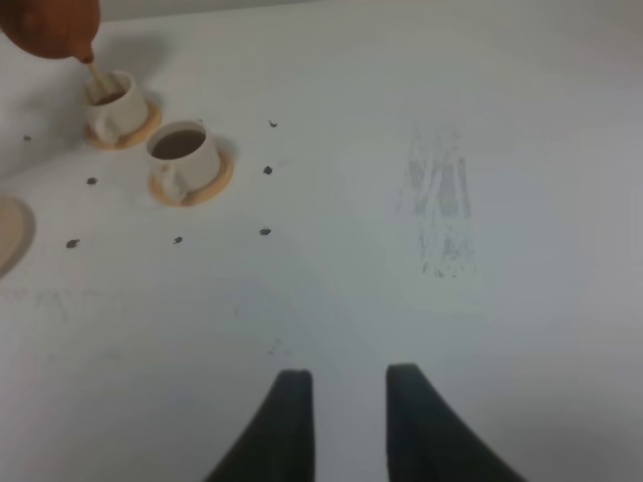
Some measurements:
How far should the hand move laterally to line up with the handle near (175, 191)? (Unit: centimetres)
Left 12.2 centimetres.
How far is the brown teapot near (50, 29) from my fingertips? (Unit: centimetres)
44.9 centimetres.
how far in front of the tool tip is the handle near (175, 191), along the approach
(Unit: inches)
15.0 inches.
